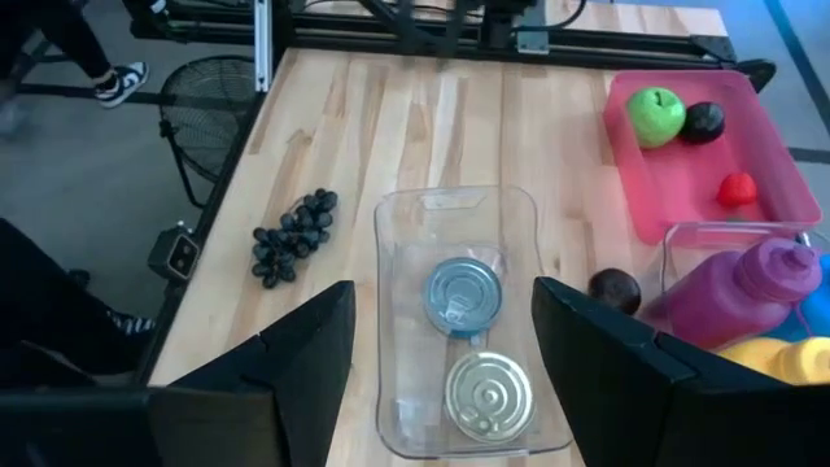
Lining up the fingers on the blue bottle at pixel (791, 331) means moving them 320 millimeters to the right and 154 millimeters down.
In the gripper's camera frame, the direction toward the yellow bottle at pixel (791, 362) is down.
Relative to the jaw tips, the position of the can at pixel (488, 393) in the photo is lower.
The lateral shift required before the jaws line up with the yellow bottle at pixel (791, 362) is 253 millimeters to the right.
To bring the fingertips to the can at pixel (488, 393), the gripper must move 60 millimeters to the right, 229 millimeters down and 225 millimeters forward.
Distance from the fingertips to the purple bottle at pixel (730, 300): 350 millimeters.
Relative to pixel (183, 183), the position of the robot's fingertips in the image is lower.
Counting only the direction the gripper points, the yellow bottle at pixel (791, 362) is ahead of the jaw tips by 145 millimeters.
